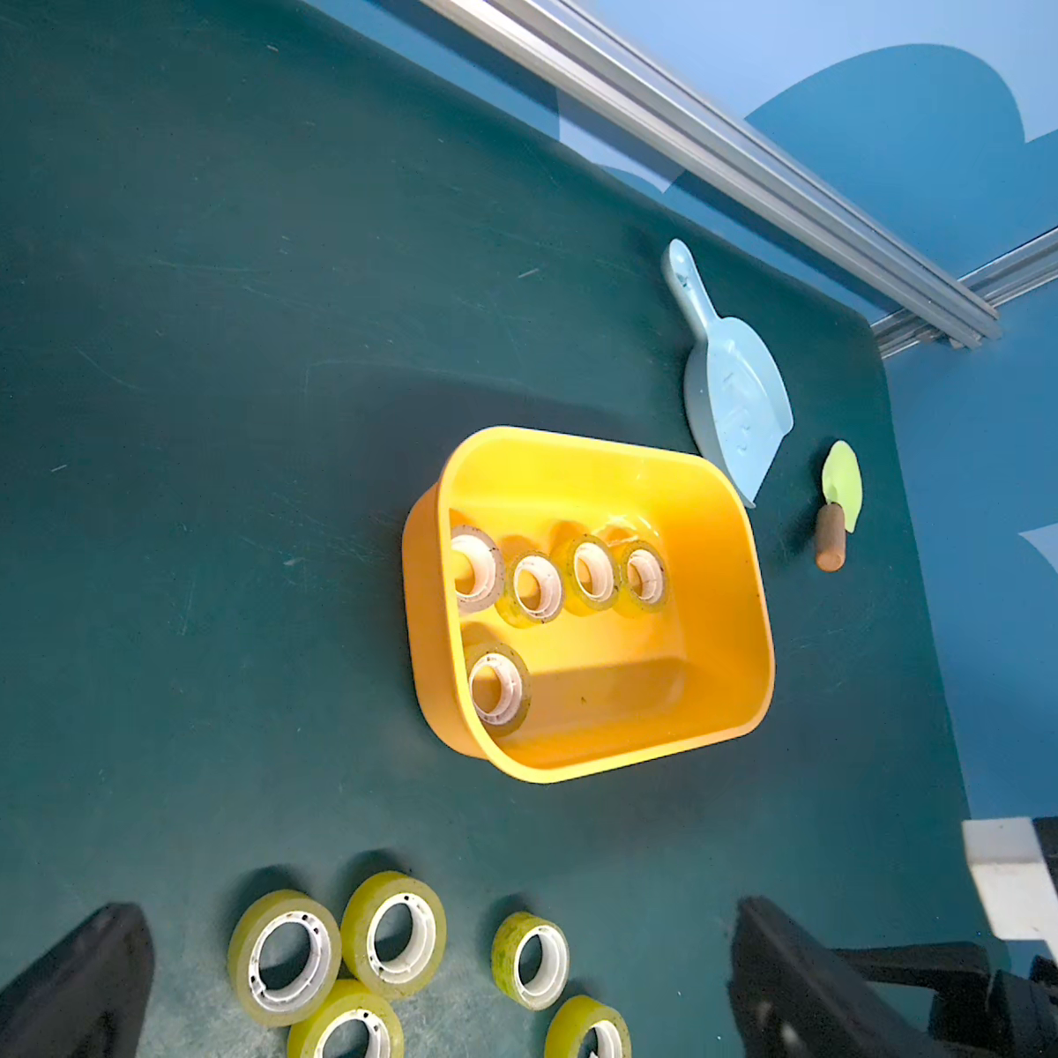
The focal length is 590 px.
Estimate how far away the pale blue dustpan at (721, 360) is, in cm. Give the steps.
Physical size ≈ 19.5 cm
Edge pixels: (682, 242), (762, 481)
Size in the image = √((762 - 682)² + (481 - 242)²) = 252 px
Depth = focal length × physical size / size in the image = 590 × 19.5 / 252 = 45.7 cm
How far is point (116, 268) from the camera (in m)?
0.276
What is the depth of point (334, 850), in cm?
28.0
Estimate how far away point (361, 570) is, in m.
0.311
